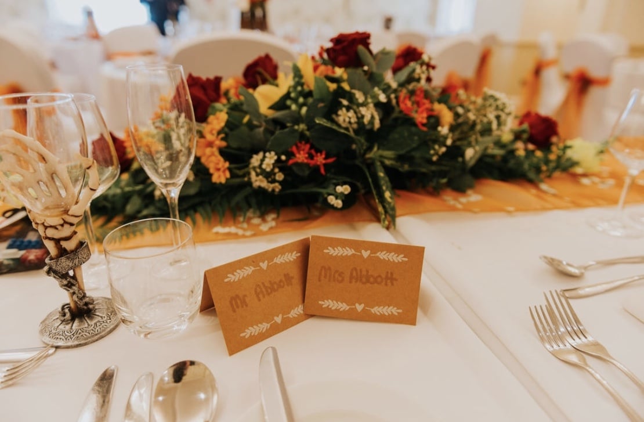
1. Longest side of the wine glass seen at column 105, row 181 — how long?
a. 4 inches b. 7 inches
b
2. What would a ruler say the kraft brown place card seen at column 363, row 280 is, lengthwise?
a. 2 inches b. 11 inches c. 7 inches d. 4 inches
d
3. I need the actual distance from the goblet pedestal base seen at column 80, row 326 to the floral centerpiece seen at column 339, row 136, not the on-screen one.
a. 13 inches b. 9 inches
a
4. Figure out the length of the goblet pedestal base seen at column 80, row 326.
a. 6 inches b. 3 inches
b
5. How far into the scene is the kraft brown place card seen at column 363, row 280, counting from the camera?
a. 27 inches b. 17 inches c. 11 inches
b
6. What's the distance to the goblet pedestal base seen at column 80, row 326 from the camera position?
a. 27 inches b. 10 inches c. 16 inches
c
7. the wine glass seen at column 105, row 181 or the floral centerpiece seen at column 339, row 136 nearer to camera
a. the floral centerpiece b. the wine glass
b
